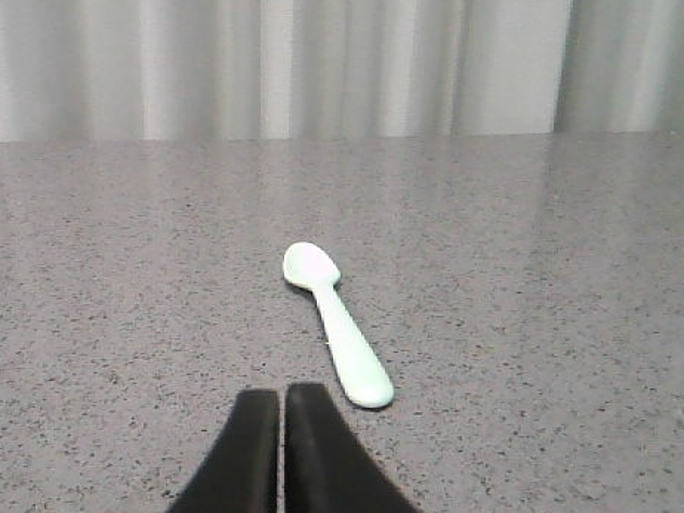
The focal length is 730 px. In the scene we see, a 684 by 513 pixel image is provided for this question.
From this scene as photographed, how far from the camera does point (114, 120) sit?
0.74 meters

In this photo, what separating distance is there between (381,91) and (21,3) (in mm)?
358

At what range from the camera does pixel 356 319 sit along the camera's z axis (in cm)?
39.3

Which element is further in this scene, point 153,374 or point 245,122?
point 245,122

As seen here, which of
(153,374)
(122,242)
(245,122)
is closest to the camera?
(153,374)

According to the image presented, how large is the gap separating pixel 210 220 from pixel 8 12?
322mm

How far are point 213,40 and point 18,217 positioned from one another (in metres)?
0.31

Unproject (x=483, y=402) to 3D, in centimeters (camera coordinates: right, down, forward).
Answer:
(6.1, 6.4, 32.9)

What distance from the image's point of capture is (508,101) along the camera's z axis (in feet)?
2.59

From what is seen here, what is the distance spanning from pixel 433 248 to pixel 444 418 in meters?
0.19

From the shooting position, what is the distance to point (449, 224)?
1.734 ft

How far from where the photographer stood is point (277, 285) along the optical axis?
1.391ft

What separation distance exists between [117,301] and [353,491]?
33.5cm

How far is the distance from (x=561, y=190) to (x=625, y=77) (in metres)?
0.26

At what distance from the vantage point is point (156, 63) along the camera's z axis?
69.1cm

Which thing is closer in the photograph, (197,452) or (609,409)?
(197,452)

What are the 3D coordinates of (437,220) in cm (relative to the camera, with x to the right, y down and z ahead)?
(6.8, -2.6, 53.7)

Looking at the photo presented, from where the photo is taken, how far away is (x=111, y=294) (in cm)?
40.4

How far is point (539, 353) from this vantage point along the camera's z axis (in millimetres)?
371

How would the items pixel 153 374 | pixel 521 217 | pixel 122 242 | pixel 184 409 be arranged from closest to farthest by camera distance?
pixel 184 409 < pixel 153 374 < pixel 122 242 < pixel 521 217

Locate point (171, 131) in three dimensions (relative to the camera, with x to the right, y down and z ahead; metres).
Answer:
(-0.172, -0.126, 0.728)

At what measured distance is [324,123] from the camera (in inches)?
30.70

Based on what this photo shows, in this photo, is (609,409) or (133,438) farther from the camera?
(609,409)
